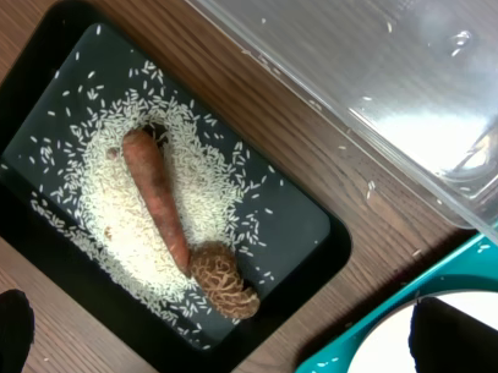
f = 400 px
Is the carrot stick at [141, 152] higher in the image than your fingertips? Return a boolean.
True
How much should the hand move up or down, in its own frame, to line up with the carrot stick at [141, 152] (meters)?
down 0.044
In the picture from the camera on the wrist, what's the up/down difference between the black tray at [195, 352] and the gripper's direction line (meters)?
down 0.222
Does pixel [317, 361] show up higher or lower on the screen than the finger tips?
Lower
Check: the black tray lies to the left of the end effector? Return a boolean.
True
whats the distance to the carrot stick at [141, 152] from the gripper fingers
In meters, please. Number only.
0.213
